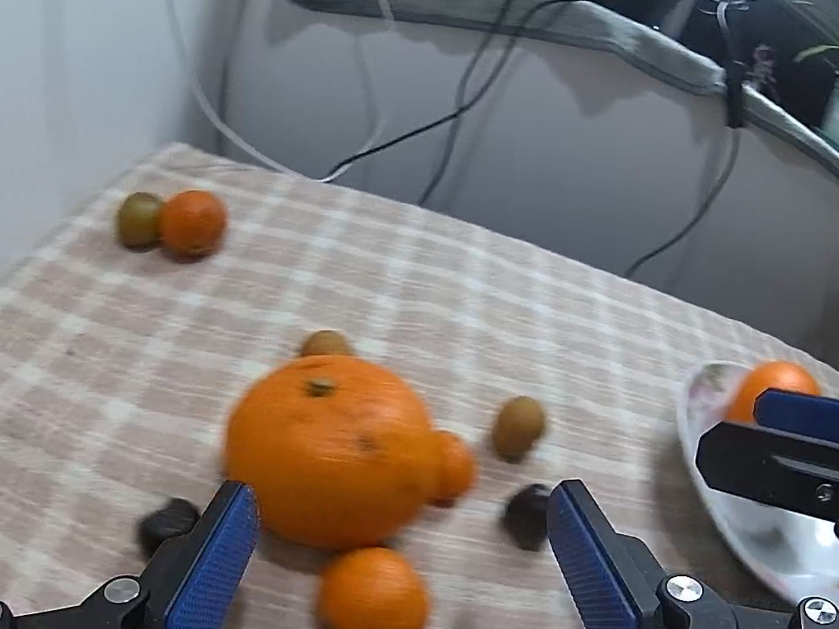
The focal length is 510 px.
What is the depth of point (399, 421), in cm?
15.6
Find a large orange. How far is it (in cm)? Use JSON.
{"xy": [332, 441], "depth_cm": 14.4}
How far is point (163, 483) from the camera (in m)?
0.170
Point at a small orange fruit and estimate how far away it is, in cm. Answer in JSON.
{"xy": [373, 605], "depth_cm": 13.2}
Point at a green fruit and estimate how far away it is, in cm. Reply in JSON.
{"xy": [140, 210], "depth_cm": 24.9}
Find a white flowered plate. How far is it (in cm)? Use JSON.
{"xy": [794, 556], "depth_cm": 20.8}
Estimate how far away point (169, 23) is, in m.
0.298
